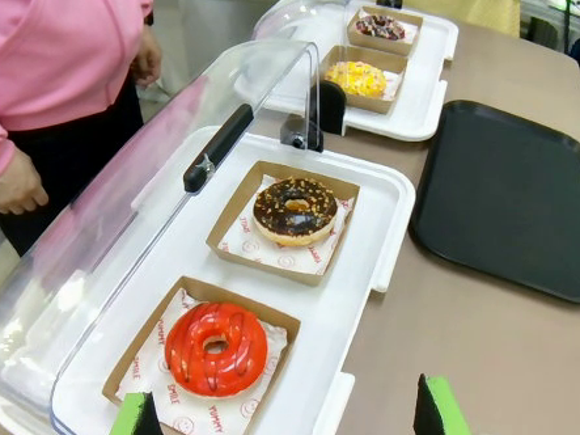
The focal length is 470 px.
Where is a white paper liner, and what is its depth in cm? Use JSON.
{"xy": [216, 422], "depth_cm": 40.3}
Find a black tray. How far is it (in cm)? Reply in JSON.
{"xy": [507, 201], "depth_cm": 56.2}
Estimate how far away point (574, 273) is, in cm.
48.7
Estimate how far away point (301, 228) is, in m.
0.511
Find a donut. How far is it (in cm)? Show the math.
Location: (211, 370)
Edges: (165, 349), (266, 349)
Apparent size = 266 − 165 = 101 px
Actual size ≈ 9.0 cm
Depth = focal length × actual size ÷ apparent size = 470 × 9.0 ÷ 101 = 41.9 cm
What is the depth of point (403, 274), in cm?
50.1
